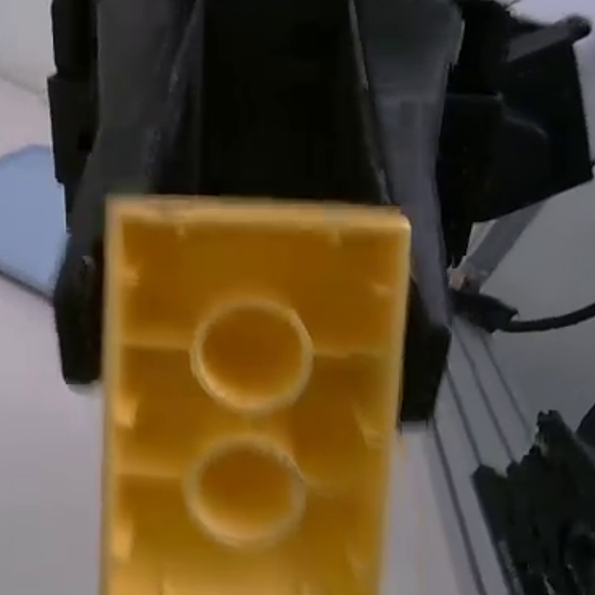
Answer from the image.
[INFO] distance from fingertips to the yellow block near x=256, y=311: 3.9 centimetres
